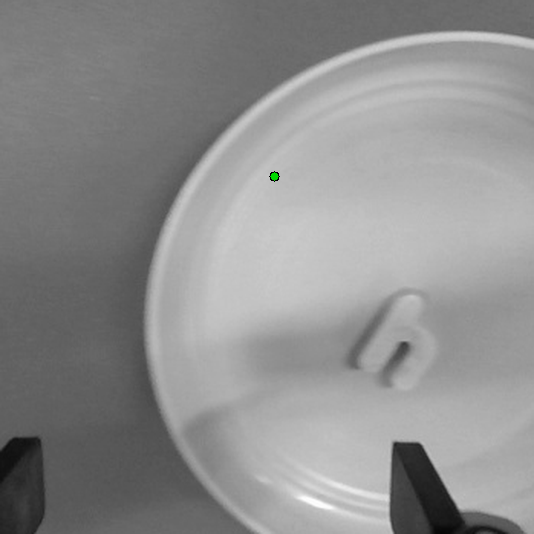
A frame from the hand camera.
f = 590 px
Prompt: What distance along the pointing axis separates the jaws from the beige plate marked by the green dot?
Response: 2.0 inches

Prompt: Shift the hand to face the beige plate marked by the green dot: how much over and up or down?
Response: 0.6 inches to the right; 3.0 inches up

